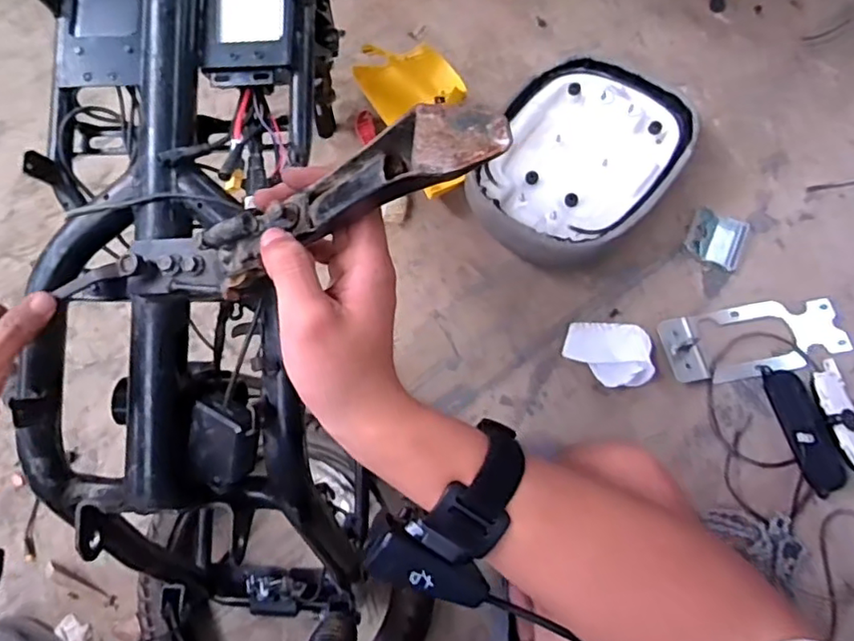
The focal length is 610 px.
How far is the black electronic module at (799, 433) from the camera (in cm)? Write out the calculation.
Edges: (769, 369), (827, 498)
Actual size ≈ 18.6 cm
Apparent size = √((827 - 769)² + (498 - 369)²) = 141 px
Depth = focal length · actual size / apparent size = 610 · 18.6 / 141 = 80.5 cm
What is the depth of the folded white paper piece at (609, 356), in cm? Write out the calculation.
Edges: (561, 352), (653, 352)
Actual size ≈ 13.4 cm
Apparent size = 653 - 561 = 92 px
Depth = focal length · actual size / apparent size = 610 · 13.4 / 92 = 88.8 cm
